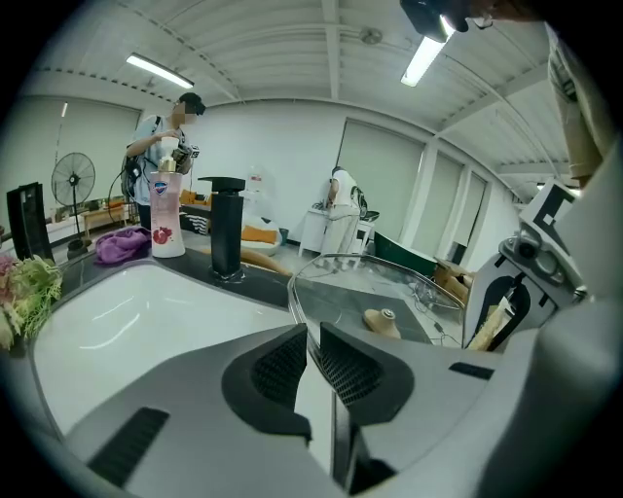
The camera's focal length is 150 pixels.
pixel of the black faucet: (228, 229)
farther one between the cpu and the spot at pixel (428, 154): no cpu in view
